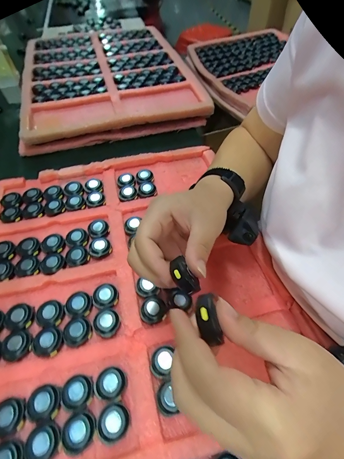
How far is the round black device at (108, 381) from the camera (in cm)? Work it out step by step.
Edge pixels: (110, 367), (110, 400)
Actual size ~ 3.3 cm
Apparent size = 400 - 367 = 33 px
Focal length ~ 250 px
Depth = focal length * actual size / apparent size = 250 * 3.3 / 33 = 25.0 cm
